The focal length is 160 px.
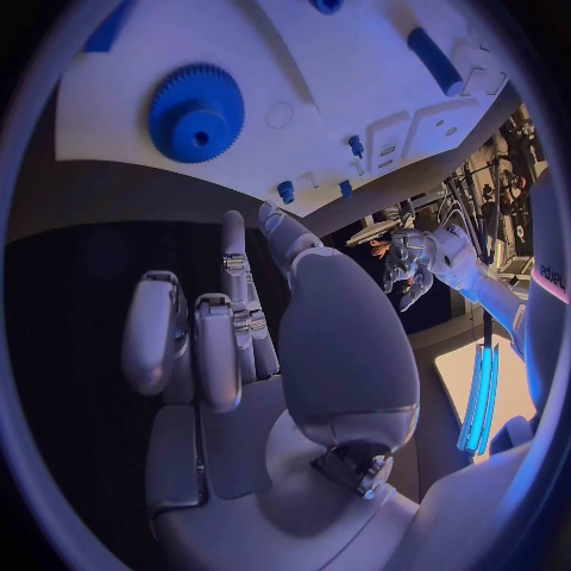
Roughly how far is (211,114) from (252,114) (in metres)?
0.043

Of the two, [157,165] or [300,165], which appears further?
[300,165]

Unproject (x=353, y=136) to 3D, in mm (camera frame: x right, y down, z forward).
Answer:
(82, -136, 141)

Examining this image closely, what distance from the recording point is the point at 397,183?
319mm

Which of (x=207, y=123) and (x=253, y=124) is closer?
(x=207, y=123)

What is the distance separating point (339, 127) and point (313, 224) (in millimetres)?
340

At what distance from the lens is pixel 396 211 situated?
4.295ft

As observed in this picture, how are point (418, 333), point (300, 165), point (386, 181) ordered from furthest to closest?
point (418, 333), point (386, 181), point (300, 165)

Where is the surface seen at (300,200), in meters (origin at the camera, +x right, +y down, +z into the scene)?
(0.034, -0.122, 0.269)

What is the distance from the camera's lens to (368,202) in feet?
1.390

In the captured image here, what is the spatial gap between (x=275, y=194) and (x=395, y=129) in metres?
0.174

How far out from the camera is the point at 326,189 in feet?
0.846

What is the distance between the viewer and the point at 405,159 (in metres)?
0.197

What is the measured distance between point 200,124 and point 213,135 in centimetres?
1.1

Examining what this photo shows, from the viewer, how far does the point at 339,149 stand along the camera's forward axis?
160 mm

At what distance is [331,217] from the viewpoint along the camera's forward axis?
0.454m

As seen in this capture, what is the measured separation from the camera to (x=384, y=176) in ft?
0.876

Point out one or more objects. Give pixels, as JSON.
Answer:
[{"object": "gear", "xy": [196, 113]}]
